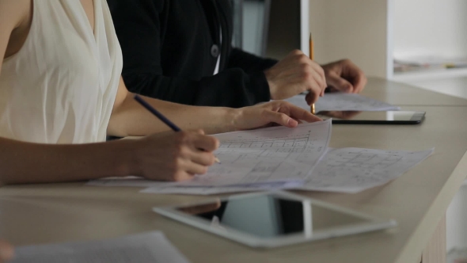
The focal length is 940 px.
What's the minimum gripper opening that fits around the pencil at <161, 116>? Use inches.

approx. 0.3 in

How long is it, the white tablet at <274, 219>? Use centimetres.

approx. 25.9 cm

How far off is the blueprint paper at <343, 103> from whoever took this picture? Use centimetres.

approx. 186.2 cm

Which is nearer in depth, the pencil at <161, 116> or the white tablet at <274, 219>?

the white tablet

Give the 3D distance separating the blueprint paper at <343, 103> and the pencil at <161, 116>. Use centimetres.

approx. 75.7 cm

